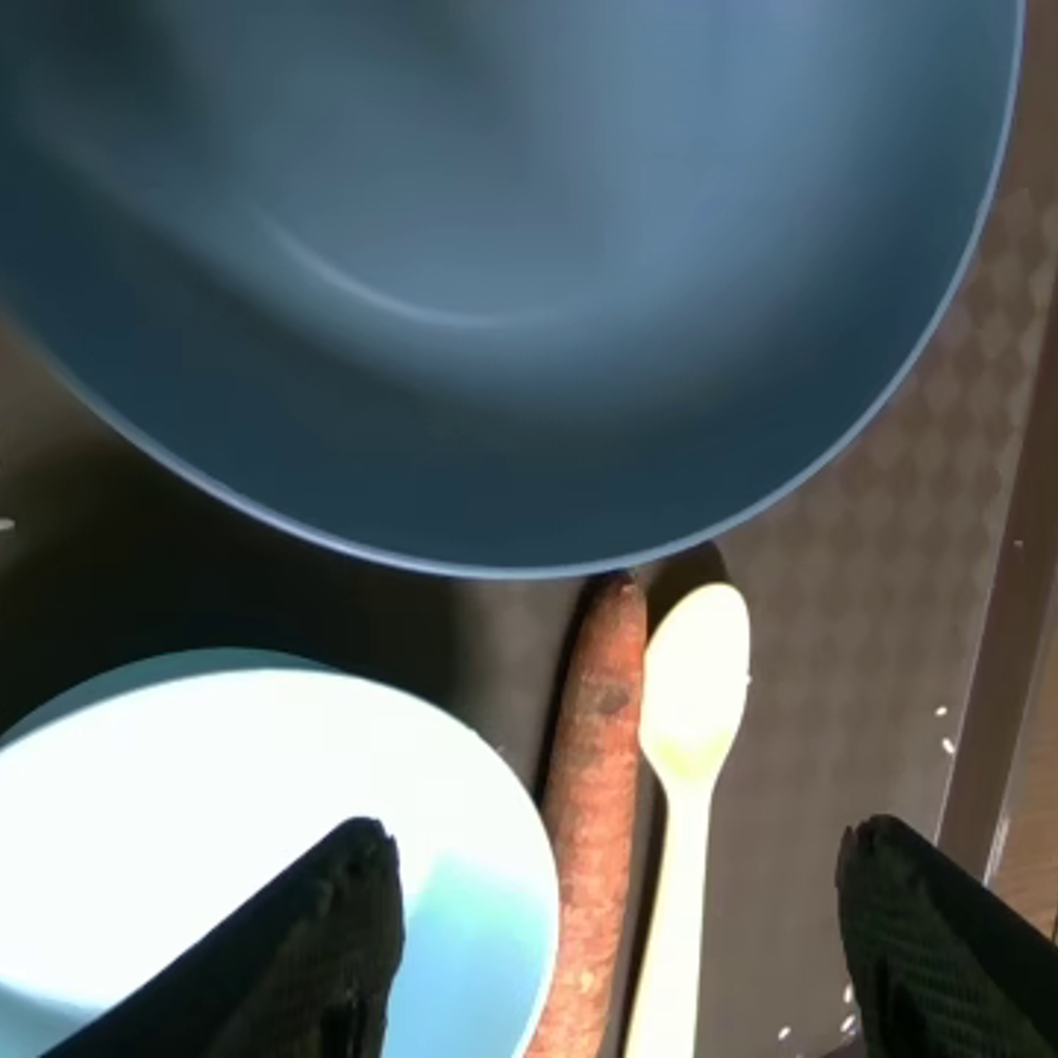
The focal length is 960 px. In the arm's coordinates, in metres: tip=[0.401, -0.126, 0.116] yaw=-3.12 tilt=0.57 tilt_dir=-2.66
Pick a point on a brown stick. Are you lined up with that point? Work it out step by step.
Brown stick: at (589, 803)
Spot straight below the gripper: (318, 587)
Error right in the image ≈ 0.053 m
Error up in the image ≈ -0.053 m
Image right, in the arm's axes = (cos(yaw), sin(yaw)) = (cos(-3.12), sin(-3.12)) = (-1.000, -0.022)
Image up, in the arm's axes = (-sin(yaw), cos(yaw)) = (0.022, -1.000)
Move = error right * image right + error up * image up = 0.053 * (-1.000, -0.022) + (-0.053) * (0.022, -1.000) = (-0.054, 0.052) m
New position = tip + move = (0.401, -0.126) + (-0.054, 0.052) = (0.347, -0.074) m
Distance to move = sqrt((-0.054)^2 + 0.052^2) = 0.075 m
Lined up (within 0.02 m)? 0.075 >= 0.02, so no
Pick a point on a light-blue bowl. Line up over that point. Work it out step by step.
Light-blue bowl: at (183, 774)
Spot straight below the gripper: (318, 587)
Error right in the image ≈ -0.029 m
Error up in the image ≈ -0.034 m
Image right, in the arm's axes = (cos(yaw), sin(yaw)) = (cos(-3.12), sin(-3.12)) = (-1.000, -0.022)
Image up, in the arm's axes = (-sin(yaw), cos(yaw)) = (0.022, -1.000)
Move = error right * image right + error up * image up = -0.029 * (-1.000, -0.022) + (-0.034) * (0.022, -1.000) = (0.028, 0.035) m
New position = tip + move = (0.401, -0.126) + (0.028, 0.035) = (0.429, -0.091) m
Distance to move = sqrt(0.028^2 + 0.035^2) = 0.045 m
Lined up before the move (within 0.02 m)? 0.045 >= 0.02, so no
